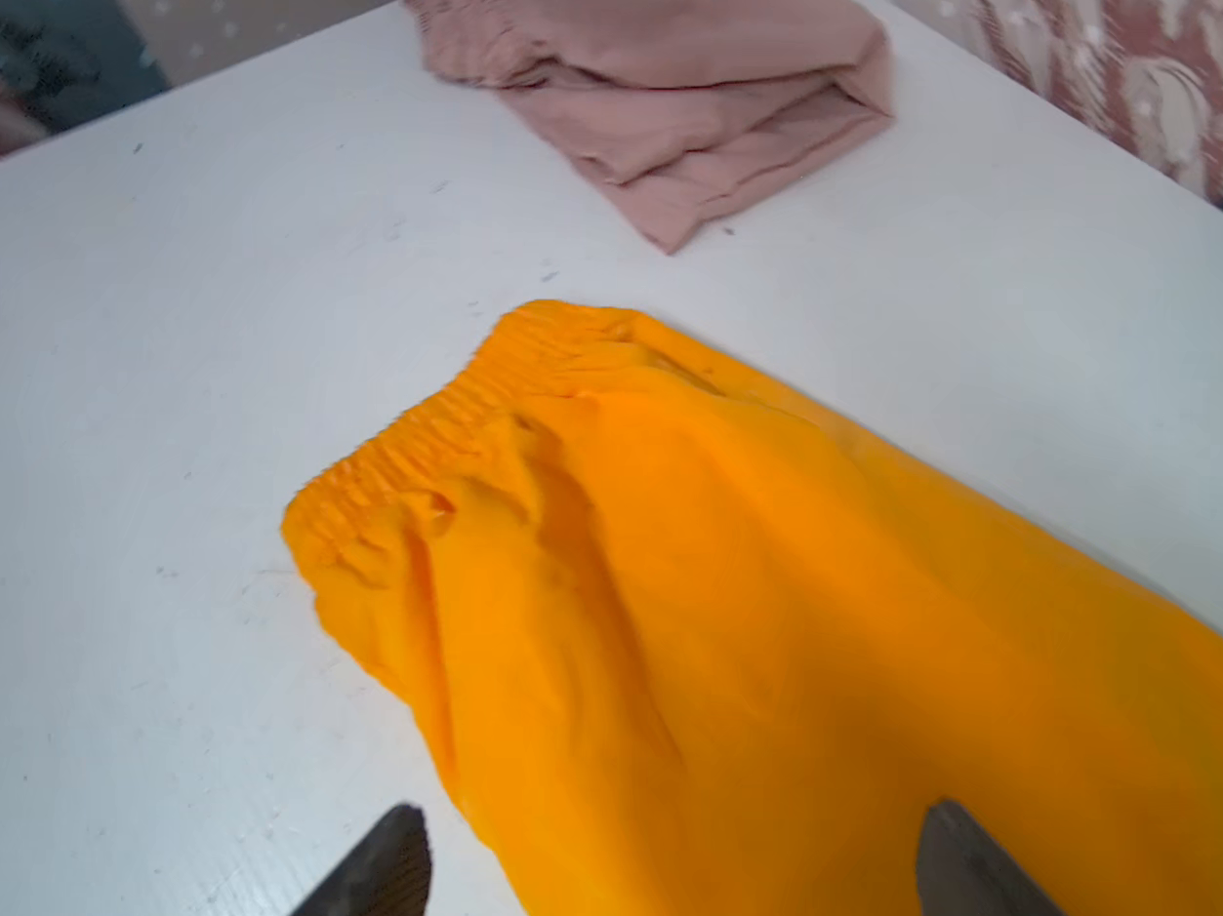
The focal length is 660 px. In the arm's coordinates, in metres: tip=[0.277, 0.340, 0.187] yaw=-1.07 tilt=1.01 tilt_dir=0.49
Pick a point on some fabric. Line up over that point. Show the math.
Fabric: at (670, 47)
Going straight down, the gripper lands at: (667, 858)
Offset right in the picture ≈ 0.004 m
Offset up in the picture ≈ 0.408 m
Picture right, in the arm's axes = (cos(yaw), sin(yaw)) = (cos(-1.07), sin(-1.07)) = (0.480, -0.877)
Picture up, in the arm's axes = (-sin(yaw), cos(yaw)) = (0.877, 0.480)
Move = offset right · picture right + offset up · picture up = 0.004 · (0.480, -0.877) + 0.408 · (0.877, 0.480) = (0.360, 0.192) m
Goal = tip + move = (0.277, 0.340) + (0.360, 0.192) = (0.637, 0.532) m
Length of the move = √(0.360² + 0.192²) = 0.408 m
Lined up before the move (within 0.02 m)? 0.408 ≥ 0.02, so no
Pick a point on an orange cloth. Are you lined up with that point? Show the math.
Orange cloth: at (714, 636)
Going straight down, the gripper lands at: (667, 858)
Offset right in the picture ≈ 0.018 m
Offset up in the picture ≈ 0.069 m
Picture right, in the arm's axes = (cos(yaw), sin(yaw)) = (cos(-1.07), sin(-1.07)) = (0.480, -0.877)
Picture up, in the arm's axes = (-sin(yaw), cos(yaw)) = (0.877, 0.480)
Move = offset right · picture right + offset up · picture up = 0.018 · (0.480, -0.877) + 0.069 · (0.877, 0.480) = (0.069, 0.017) m
Goal = tip + move = (0.277, 0.340) + (0.069, 0.017) = (0.346, 0.357) m
Length of the move = √(0.069² + 0.017²) = 0.071 m
Lined up (within 0.02 m)? 0.071 ≥ 0.02, so no
